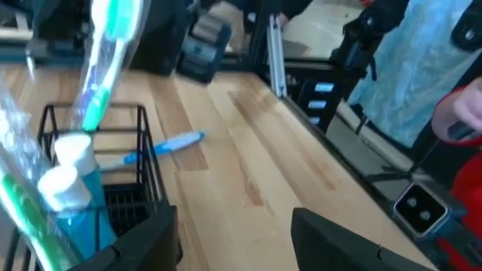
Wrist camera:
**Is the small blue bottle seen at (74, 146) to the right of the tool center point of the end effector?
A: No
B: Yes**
A

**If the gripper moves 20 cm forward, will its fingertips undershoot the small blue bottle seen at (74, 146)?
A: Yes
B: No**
B

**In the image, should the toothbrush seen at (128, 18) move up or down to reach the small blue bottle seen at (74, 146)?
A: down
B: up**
A

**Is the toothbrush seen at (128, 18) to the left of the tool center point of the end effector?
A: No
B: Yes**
B

